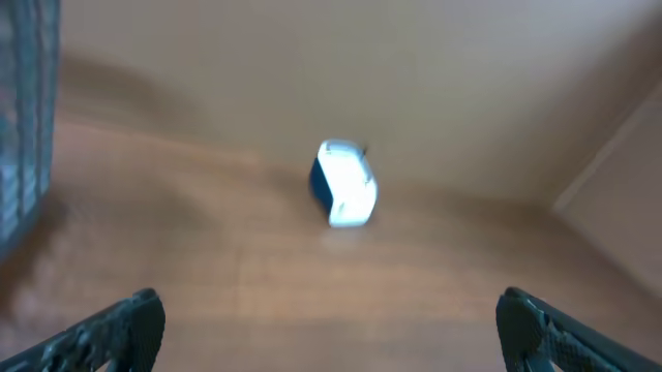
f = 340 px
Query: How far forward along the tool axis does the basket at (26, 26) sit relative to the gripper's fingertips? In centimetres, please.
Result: 19.8 cm
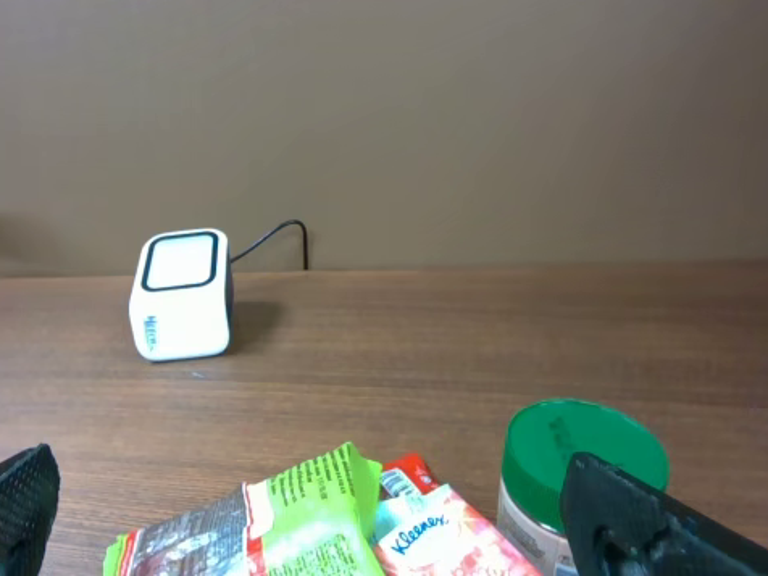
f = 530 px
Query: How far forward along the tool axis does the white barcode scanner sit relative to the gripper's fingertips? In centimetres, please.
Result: 34.8 cm
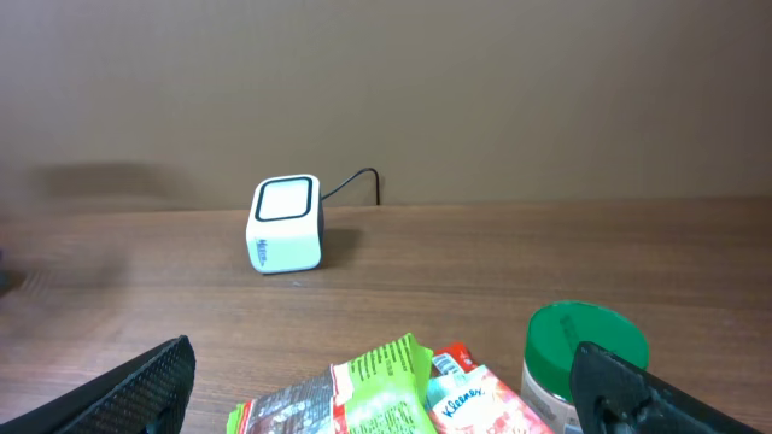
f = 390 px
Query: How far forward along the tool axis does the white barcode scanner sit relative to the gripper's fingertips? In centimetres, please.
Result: 35.3 cm
